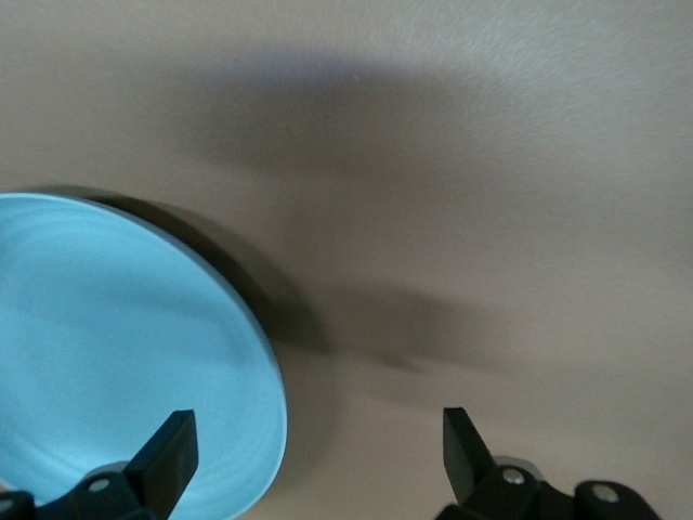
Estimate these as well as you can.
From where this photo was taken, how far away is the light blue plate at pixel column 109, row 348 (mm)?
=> Its depth is about 214mm.
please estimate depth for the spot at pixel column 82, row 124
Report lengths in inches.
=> 6.8in or so.
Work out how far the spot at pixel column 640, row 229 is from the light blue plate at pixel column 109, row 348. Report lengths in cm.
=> roughly 24.7cm
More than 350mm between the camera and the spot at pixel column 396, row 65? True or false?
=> false
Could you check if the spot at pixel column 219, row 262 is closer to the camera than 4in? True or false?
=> false
